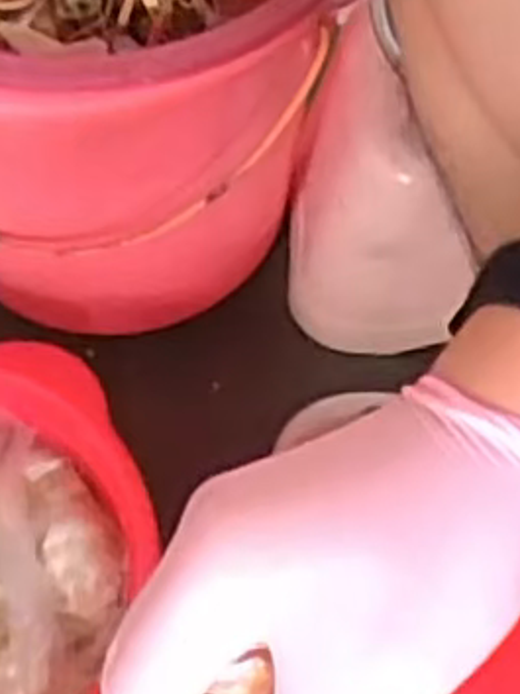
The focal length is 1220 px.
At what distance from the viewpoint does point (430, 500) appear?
29.7 cm

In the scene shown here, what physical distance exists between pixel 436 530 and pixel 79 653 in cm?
47.2

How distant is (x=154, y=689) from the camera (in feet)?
1.000

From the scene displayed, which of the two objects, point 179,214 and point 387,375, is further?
point 387,375

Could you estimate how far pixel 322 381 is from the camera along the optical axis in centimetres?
87.9

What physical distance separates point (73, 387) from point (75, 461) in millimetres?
44

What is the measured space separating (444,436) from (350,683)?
6.1cm

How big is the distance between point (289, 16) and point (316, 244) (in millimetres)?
234

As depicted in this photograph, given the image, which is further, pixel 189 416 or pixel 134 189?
pixel 189 416

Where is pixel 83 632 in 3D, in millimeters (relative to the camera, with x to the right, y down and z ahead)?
(-103, 164, 727)

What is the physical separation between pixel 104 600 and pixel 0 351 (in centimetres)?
15.8

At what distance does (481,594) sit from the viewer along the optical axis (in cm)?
29.7

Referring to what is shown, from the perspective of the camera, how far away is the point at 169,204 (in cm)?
70.6

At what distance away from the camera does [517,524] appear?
30.0cm

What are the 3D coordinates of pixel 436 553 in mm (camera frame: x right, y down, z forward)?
(41, 48, 297)

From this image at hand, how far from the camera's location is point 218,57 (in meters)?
0.577

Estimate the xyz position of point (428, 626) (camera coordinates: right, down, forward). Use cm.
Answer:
(3.9, 6.4, 29.4)

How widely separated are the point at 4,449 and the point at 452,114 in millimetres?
379

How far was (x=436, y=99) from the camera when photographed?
0.502 m

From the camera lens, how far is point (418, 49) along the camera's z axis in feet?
1.608
